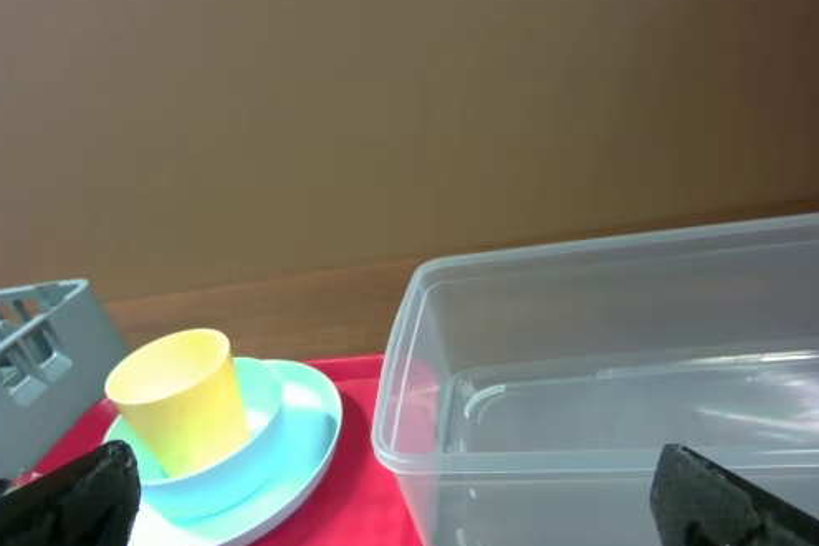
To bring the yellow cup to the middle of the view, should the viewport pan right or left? left
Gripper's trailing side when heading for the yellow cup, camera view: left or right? right
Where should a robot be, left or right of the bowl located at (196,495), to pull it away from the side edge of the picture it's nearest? right
